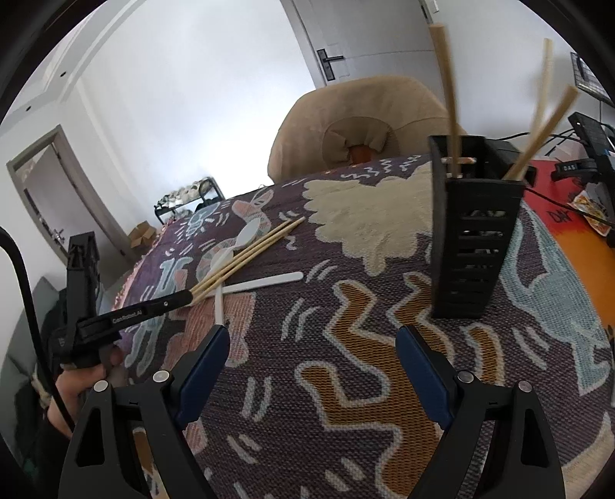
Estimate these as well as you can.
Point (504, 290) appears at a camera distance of 0.160 m.
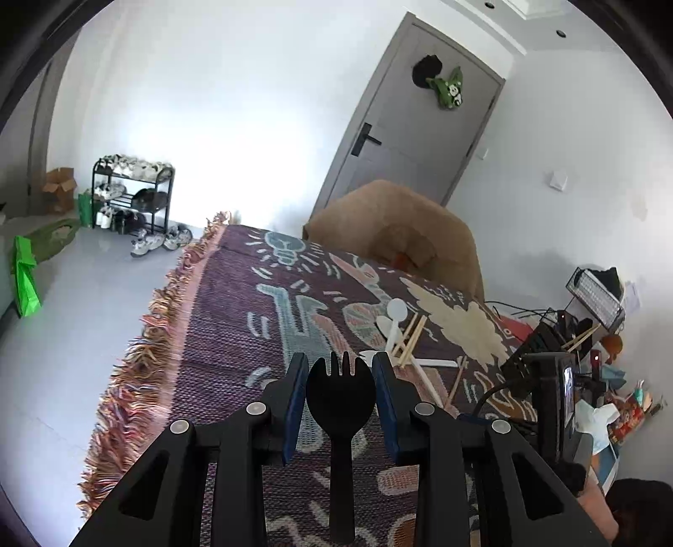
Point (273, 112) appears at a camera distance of 1.259 m.
